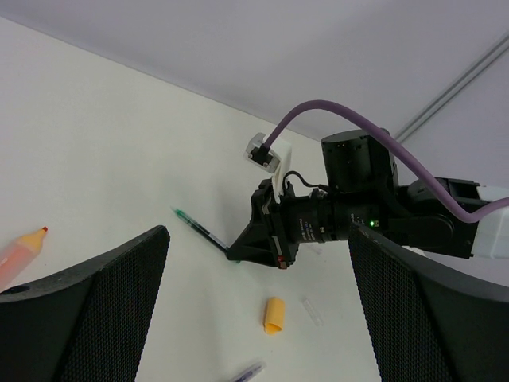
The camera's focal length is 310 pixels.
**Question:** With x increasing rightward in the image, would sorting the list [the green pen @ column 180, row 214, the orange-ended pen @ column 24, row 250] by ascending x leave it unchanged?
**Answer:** no

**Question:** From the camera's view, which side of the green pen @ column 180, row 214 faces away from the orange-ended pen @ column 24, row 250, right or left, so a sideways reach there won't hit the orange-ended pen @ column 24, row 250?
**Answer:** right

